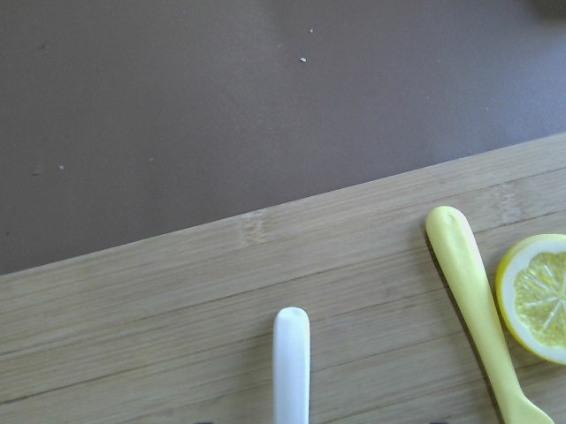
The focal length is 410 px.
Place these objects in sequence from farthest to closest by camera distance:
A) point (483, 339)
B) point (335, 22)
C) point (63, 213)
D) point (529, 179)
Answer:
1. point (335, 22)
2. point (63, 213)
3. point (529, 179)
4. point (483, 339)

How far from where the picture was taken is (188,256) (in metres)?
0.215

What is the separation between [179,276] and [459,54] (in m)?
0.223

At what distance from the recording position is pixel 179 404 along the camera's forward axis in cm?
19.4

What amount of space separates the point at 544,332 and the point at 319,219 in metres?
0.116

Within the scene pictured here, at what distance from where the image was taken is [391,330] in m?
0.200

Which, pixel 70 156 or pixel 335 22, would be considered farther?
pixel 335 22

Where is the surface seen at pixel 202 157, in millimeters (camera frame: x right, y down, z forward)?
(-50, -32, 250)

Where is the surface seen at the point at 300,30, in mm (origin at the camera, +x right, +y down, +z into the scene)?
(11, -122, 276)

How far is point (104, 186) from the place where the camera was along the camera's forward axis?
0.808ft

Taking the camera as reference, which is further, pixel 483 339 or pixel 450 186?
pixel 450 186

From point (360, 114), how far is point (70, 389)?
0.218m

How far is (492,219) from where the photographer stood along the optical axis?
215mm

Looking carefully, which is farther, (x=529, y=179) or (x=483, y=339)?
(x=529, y=179)

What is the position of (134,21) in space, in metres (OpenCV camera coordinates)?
(-0.104, -0.131, 0.283)

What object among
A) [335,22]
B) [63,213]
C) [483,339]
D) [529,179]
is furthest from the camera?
[335,22]

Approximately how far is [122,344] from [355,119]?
0.597ft

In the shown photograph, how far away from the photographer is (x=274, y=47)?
10.75 inches

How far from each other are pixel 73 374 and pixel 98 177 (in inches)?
4.41

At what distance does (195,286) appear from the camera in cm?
21.0

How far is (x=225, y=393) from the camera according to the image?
0.637 ft

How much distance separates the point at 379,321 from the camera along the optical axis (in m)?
0.201

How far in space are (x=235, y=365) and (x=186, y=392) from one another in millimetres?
26
